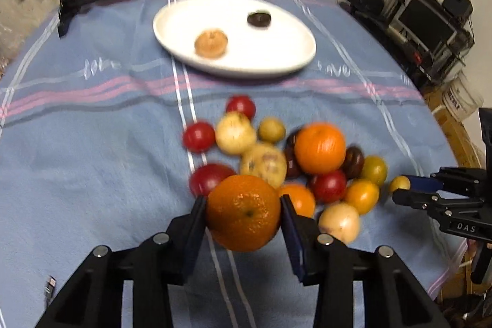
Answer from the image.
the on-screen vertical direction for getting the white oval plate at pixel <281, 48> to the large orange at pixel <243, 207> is down
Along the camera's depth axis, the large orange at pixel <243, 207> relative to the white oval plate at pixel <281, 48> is closer.
